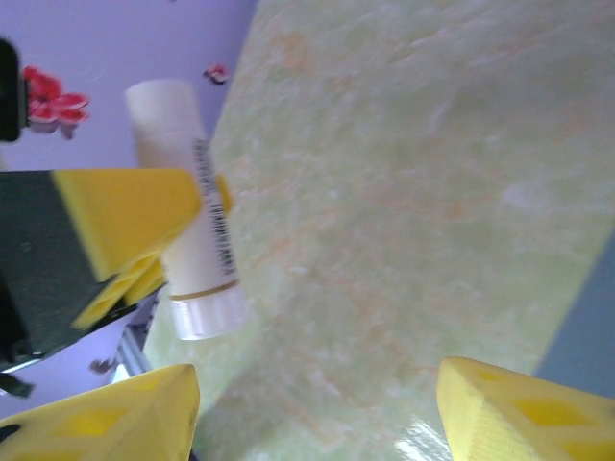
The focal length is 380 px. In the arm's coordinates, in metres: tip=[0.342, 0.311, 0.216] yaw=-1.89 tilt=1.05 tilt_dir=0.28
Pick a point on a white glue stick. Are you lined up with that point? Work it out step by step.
White glue stick: at (208, 303)
Where the gripper would land if lowered straight down: (549, 369)
Error right in the picture ≈ -0.047 m
Error up in the picture ≈ 0.024 m
Picture right, in the arm's axes = (cos(yaw), sin(yaw)) = (cos(-1.89), sin(-1.89)) = (-0.314, -0.949)
Picture up, in the arm's axes = (-sin(yaw), cos(yaw)) = (0.949, -0.314)
Move = error right × picture right + error up × picture up = -0.047 × (-0.314, -0.949) + 0.024 × (0.949, -0.314) = (0.038, 0.037) m
Goal = tip + move = (0.342, 0.311) + (0.038, 0.037) = (0.380, 0.348) m
Length of the move = √(0.038² + 0.037²) = 0.053 m
Lined up (within 0.02 m)? 0.053 ≥ 0.02, so no
